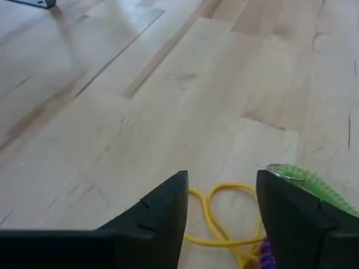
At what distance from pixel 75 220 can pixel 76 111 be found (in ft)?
0.291

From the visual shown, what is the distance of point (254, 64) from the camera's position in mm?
218

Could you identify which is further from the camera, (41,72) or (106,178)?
(41,72)

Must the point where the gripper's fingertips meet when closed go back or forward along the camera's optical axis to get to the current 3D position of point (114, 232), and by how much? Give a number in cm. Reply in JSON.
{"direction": "back", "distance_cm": 7.1}

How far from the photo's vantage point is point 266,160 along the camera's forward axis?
0.149m

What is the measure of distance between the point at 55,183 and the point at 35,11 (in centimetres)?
26.0

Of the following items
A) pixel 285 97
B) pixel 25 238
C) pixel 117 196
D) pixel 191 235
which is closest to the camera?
pixel 25 238

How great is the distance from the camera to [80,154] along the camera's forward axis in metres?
0.164

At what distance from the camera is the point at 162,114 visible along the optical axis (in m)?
0.183

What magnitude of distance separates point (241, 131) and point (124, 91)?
101 millimetres

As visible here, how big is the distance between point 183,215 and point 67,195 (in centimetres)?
8.6

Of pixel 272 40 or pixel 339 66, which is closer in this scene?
pixel 339 66

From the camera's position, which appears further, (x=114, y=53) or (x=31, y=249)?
(x=114, y=53)

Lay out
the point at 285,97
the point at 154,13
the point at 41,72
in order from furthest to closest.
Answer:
the point at 154,13 → the point at 41,72 → the point at 285,97

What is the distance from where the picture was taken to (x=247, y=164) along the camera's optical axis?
0.149m

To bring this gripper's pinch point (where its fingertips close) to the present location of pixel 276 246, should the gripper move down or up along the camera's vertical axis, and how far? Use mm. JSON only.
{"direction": "down", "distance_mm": 20}

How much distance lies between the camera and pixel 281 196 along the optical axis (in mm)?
78

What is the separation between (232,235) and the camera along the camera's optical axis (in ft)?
0.394

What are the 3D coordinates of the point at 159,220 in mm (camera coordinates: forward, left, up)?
(63, 5, -22)

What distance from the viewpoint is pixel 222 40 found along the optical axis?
247mm

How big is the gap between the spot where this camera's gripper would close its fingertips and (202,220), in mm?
32

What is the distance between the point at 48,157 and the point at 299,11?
30.8 centimetres

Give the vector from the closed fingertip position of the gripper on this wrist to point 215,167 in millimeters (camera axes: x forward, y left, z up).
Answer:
(42, -2, 0)

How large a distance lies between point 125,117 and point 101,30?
142mm

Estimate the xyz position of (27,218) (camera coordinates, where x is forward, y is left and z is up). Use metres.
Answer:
(0.138, 0.082, -0.046)

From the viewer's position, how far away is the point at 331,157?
0.482 feet

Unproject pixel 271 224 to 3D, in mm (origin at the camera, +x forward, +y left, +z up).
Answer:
(86, -34, -33)
